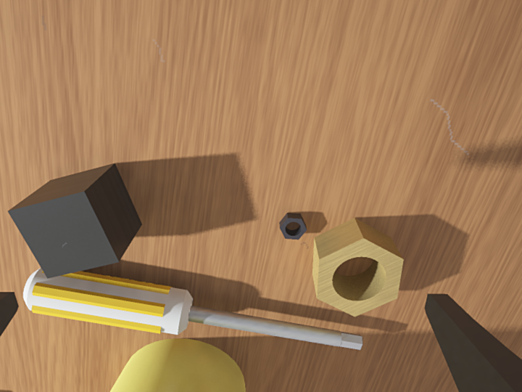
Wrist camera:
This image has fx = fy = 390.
Question: How far must the jaws travel forward to reach the level of the nut @ 295,232? No need to be exact.
Answer: ~7 cm

Question: what in-plane offset gets the end effector aligned with the screwdriver in the wrist cam view
No need to be exact.
Answer: Left by 3 cm, down by 5 cm

Question: Please estimate the fingertips' distance from the cube. No need to be exact.
Answer: ~7 cm

Question: Does the nut @ 295,232 lie on the left-hand or right-hand side of the gripper?
Answer: Right

